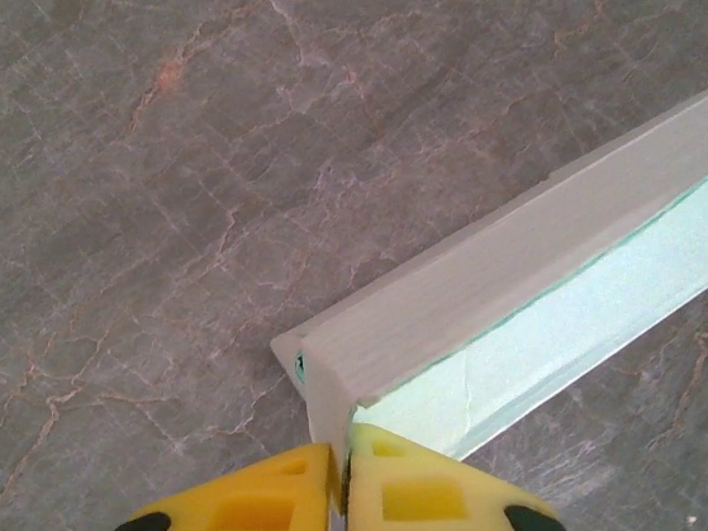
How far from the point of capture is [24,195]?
20.7 centimetres

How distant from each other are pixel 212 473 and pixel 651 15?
1.025 ft

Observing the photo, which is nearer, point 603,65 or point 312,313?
point 312,313

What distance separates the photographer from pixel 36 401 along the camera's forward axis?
0.637 feet

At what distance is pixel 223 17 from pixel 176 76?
38 mm

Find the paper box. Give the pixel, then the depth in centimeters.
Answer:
(540, 268), 10.2 centimeters

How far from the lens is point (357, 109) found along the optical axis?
236mm

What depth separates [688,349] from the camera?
0.239 metres

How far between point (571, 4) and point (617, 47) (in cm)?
3.2

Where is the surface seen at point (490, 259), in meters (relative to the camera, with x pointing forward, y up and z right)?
(0.103, 0.001, 0.028)

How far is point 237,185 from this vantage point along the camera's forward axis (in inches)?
8.71

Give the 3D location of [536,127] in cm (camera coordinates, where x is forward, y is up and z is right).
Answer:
(24.7, 6.8, 8.9)

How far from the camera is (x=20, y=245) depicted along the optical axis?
0.203 metres

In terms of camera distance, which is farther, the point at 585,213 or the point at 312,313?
the point at 312,313

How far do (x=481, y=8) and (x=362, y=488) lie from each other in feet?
0.832

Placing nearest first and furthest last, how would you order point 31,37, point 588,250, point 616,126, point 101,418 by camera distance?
1. point 588,250
2. point 101,418
3. point 31,37
4. point 616,126

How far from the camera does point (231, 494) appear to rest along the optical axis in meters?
0.070

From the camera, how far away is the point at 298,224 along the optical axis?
222mm
